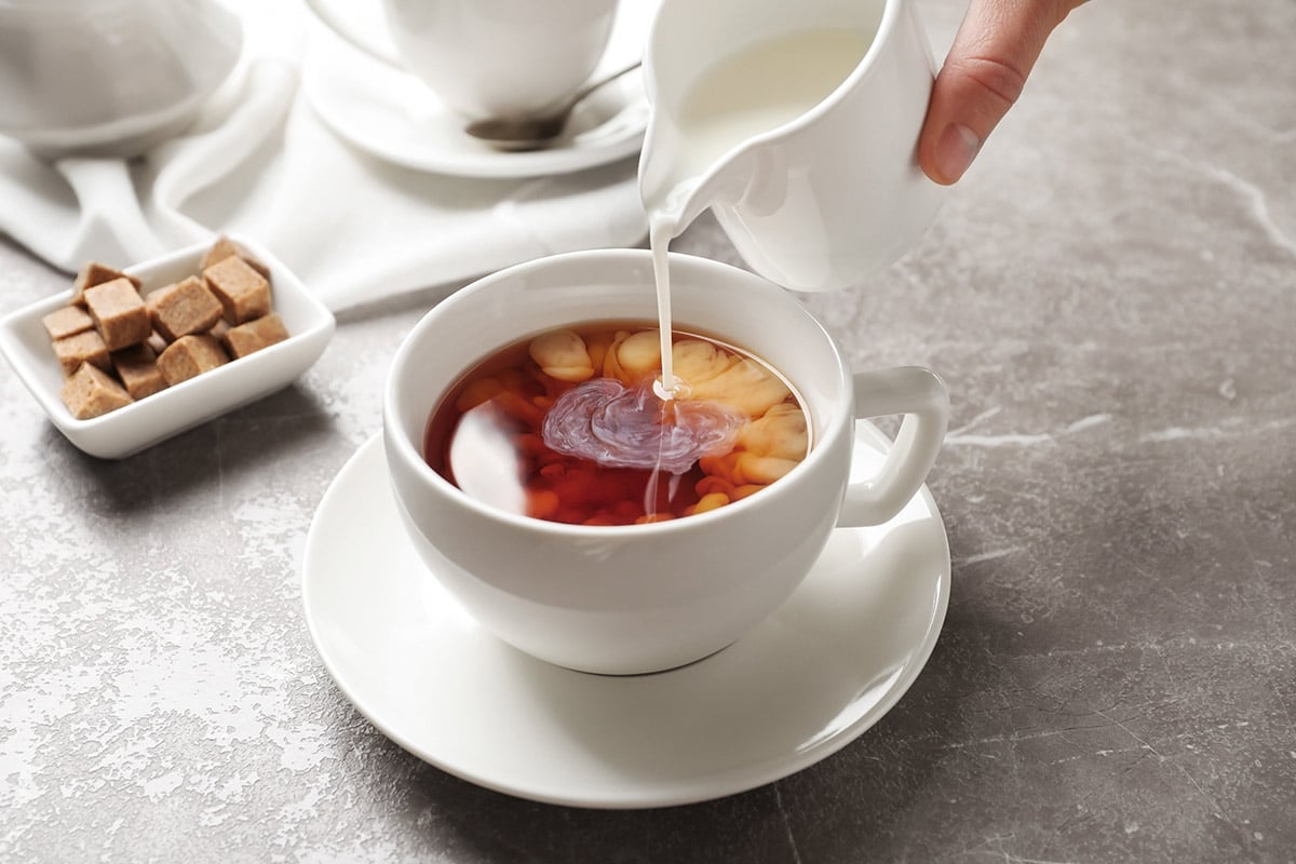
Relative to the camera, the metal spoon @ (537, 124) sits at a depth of 65 cm.
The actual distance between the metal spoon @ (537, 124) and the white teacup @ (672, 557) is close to 29 cm.
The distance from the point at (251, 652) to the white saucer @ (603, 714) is 10 cm.
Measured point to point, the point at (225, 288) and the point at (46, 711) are 14 cm apart.
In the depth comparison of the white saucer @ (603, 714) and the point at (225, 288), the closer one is the white saucer @ (603, 714).
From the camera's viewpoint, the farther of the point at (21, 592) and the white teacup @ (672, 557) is the point at (21, 592).
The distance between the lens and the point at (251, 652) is 46 cm.
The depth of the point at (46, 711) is 45 cm.
